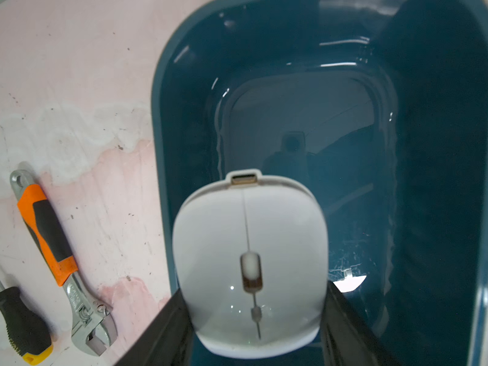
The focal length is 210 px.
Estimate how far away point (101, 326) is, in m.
0.217
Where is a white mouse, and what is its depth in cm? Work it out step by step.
Position in the image: (251, 229)
Edges: (177, 273), (328, 254)
Apparent size = √((328 - 177)² + (273 - 254)²) = 152 px
Real size ≈ 5.4 cm
Distance = focal length · real size / apparent size = 210 · 5.4 / 152 = 7.5 cm
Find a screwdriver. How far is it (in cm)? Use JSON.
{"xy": [27, 328], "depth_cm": 23.1}
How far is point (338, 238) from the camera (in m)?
0.171
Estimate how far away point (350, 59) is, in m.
0.143
